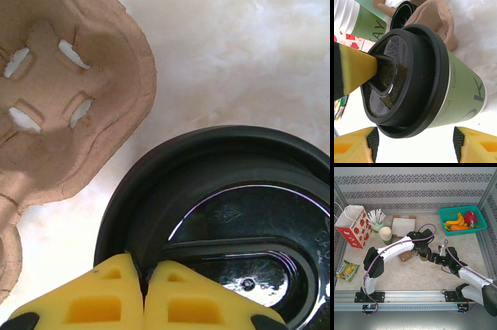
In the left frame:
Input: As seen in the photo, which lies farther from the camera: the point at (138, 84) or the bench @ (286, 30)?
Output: The bench @ (286, 30), it's more distant.
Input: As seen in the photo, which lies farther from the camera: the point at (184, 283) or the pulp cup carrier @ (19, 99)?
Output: The pulp cup carrier @ (19, 99), it's more distant.
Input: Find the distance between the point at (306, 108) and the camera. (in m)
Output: About 0.218 m.
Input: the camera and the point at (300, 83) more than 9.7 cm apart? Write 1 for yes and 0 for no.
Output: 1
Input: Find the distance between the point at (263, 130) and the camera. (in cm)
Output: Depth: 10.3 cm.
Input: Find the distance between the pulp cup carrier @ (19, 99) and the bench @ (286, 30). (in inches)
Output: My estimate is 6.6 in.
